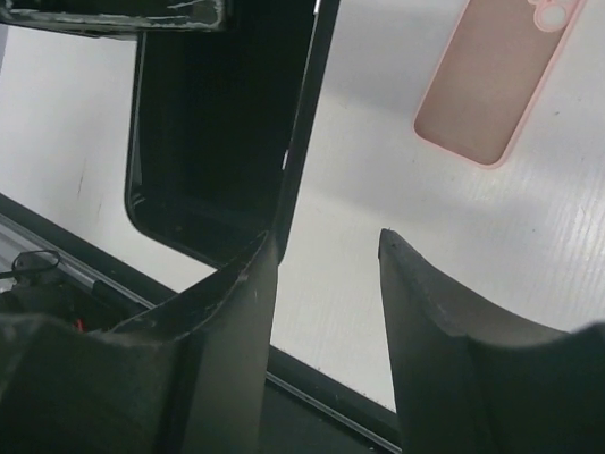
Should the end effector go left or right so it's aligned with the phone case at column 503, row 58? right
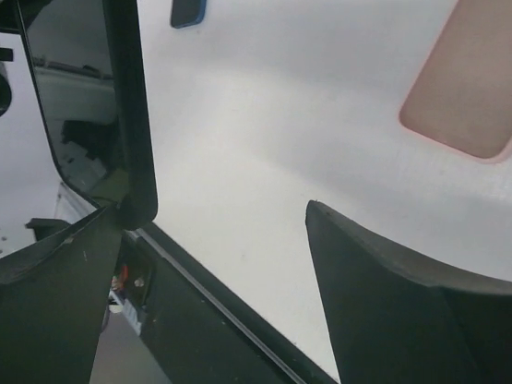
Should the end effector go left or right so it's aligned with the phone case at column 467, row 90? right
